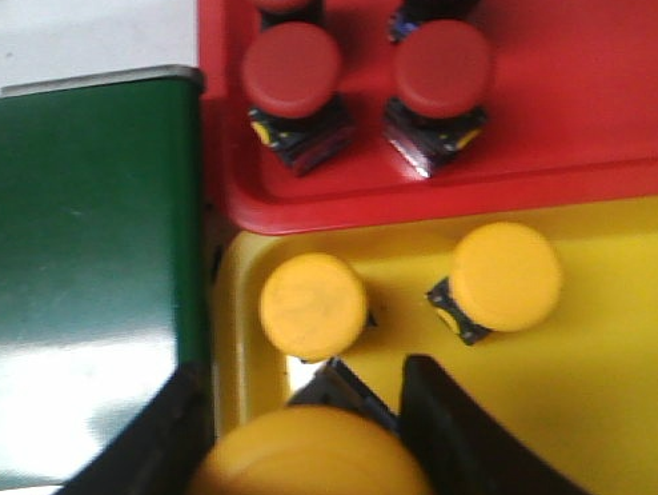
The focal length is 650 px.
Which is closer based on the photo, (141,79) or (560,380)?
(141,79)

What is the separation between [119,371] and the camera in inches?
9.35

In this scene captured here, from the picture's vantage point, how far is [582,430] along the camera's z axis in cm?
28.9

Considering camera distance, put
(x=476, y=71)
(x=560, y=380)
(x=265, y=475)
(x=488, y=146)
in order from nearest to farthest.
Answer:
(x=265, y=475)
(x=476, y=71)
(x=560, y=380)
(x=488, y=146)

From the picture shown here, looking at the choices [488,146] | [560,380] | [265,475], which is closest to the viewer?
[265,475]

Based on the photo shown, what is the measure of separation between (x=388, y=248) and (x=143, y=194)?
0.112m

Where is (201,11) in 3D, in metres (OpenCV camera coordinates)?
(-0.060, -0.111, 0.304)

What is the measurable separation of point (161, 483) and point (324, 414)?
0.088ft

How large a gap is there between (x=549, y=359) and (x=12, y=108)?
0.817ft

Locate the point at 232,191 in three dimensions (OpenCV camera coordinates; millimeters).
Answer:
(-42, -25, 285)

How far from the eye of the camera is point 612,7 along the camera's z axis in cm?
32.4

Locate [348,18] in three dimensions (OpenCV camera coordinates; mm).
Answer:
(10, -116, 331)

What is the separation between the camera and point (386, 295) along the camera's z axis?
0.993ft

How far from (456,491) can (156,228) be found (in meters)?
0.186

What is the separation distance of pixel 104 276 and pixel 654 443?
236 millimetres

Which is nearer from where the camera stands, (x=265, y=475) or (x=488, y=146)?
(x=265, y=475)

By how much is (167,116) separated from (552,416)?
0.205m

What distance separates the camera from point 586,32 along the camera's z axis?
0.322m

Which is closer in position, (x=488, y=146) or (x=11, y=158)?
(x=11, y=158)

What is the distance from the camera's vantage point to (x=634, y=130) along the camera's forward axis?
1.018 ft

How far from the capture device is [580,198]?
10.86 inches

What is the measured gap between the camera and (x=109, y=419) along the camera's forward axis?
0.234 meters

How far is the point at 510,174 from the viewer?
303mm
